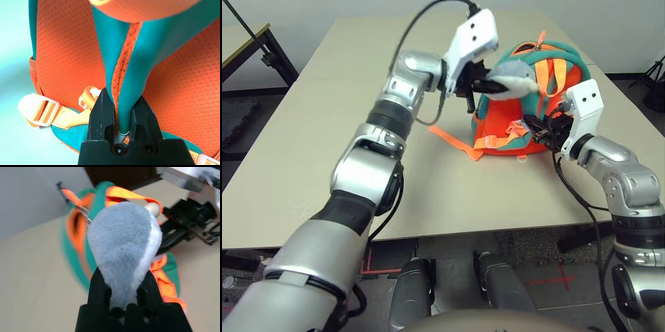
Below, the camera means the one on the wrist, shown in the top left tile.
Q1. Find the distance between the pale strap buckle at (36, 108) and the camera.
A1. Approximately 14.2 cm

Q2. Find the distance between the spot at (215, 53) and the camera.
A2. Approximately 9.3 cm

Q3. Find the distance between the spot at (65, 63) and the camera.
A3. Approximately 13.0 cm

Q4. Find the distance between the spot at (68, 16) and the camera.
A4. Approximately 10.6 cm

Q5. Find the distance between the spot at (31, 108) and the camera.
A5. Approximately 14.4 cm

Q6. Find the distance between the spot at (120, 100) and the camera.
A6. Approximately 8.3 cm

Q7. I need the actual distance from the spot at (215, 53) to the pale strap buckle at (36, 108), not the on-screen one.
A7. Approximately 16.6 cm

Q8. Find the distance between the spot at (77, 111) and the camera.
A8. Approximately 14.9 cm

